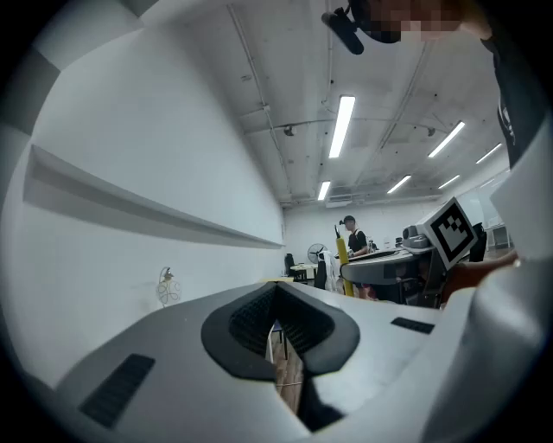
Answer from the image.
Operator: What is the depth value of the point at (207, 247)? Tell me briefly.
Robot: The depth is 108 cm.
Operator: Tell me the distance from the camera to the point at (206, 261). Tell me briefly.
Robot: The camera is 103 cm from the point at (206, 261).
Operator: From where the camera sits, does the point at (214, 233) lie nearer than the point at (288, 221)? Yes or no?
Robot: Yes.
